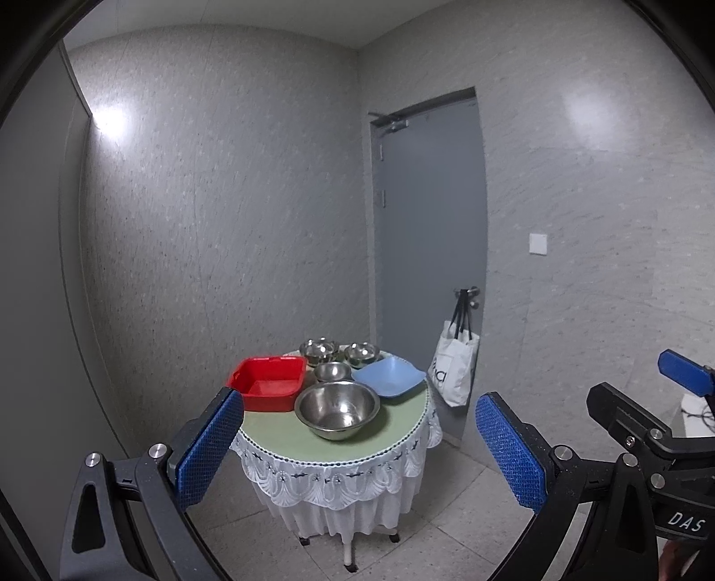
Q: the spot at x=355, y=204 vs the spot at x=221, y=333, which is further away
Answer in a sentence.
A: In terms of distance to the camera, between the spot at x=355, y=204 and the spot at x=221, y=333 the larger belongs to the spot at x=355, y=204.
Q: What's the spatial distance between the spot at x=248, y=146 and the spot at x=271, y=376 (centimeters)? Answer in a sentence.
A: The spot at x=248, y=146 and the spot at x=271, y=376 sit about 131 cm from each other.
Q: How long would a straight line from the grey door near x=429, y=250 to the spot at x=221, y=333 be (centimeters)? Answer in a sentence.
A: Measured in 3D, the distance from the grey door near x=429, y=250 to the spot at x=221, y=333 is 142 cm.
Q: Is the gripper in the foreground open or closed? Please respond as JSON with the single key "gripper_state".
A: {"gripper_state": "open"}
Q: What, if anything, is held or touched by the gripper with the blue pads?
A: The gripper is not holding or touching anything.
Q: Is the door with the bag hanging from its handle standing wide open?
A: No, it is closed.
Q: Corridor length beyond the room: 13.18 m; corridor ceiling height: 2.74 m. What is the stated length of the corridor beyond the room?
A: 13.18 m
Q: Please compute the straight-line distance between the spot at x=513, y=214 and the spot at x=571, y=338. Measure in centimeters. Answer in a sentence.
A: The straight-line distance between the spot at x=513, y=214 and the spot at x=571, y=338 is 66 cm.
